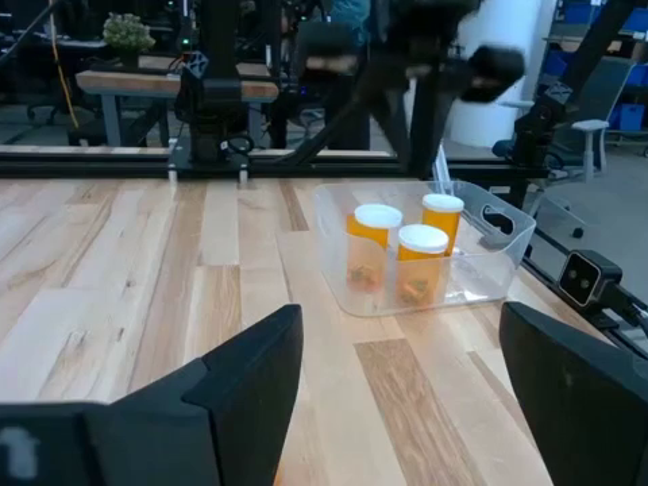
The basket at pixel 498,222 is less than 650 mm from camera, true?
yes
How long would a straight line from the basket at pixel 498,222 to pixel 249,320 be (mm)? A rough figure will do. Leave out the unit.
284
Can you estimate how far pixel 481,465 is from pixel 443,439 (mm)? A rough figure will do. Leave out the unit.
28
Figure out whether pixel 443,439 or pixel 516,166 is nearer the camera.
pixel 443,439
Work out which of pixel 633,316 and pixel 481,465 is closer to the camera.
pixel 481,465
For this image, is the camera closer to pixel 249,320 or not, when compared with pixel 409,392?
no
